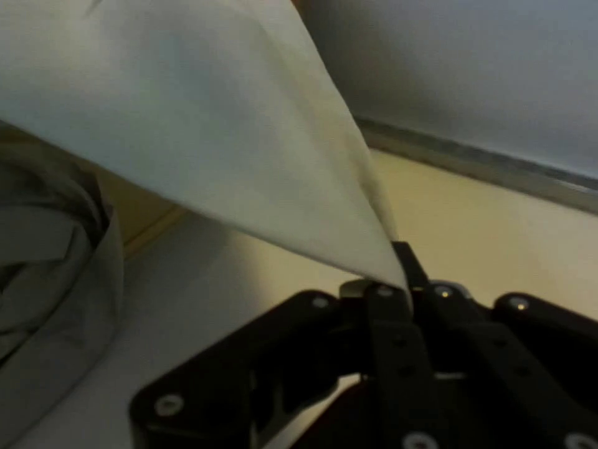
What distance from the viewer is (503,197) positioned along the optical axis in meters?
0.53

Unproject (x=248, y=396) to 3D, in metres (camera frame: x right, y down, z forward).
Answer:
(-0.010, 0.035, 0.093)

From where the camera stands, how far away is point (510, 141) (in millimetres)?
543

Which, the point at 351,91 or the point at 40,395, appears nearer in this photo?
the point at 40,395

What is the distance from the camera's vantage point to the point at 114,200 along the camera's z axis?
19.24 inches

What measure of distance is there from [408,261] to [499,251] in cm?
36.4

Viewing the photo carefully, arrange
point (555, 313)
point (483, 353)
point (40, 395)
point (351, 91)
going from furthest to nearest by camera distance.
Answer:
point (351, 91) > point (40, 395) > point (555, 313) > point (483, 353)

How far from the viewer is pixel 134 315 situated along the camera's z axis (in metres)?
0.49

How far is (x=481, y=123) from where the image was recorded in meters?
0.55

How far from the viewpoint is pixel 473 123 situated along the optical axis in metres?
0.56

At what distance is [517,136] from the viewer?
1.746ft

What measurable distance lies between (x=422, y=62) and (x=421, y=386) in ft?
1.77

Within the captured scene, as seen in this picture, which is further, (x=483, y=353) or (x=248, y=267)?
(x=248, y=267)

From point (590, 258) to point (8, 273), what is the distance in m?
0.53

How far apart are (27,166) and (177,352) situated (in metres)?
0.22

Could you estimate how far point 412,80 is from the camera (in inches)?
22.95

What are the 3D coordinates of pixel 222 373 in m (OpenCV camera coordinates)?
(-0.016, 0.031, 0.093)

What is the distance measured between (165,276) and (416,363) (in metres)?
0.47

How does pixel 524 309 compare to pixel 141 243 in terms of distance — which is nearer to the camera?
pixel 524 309

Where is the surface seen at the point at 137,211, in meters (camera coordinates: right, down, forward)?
(-0.182, -0.014, 0.517)

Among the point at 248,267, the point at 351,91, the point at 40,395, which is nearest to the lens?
the point at 40,395

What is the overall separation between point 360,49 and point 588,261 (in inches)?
14.63

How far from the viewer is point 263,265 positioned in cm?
51.4
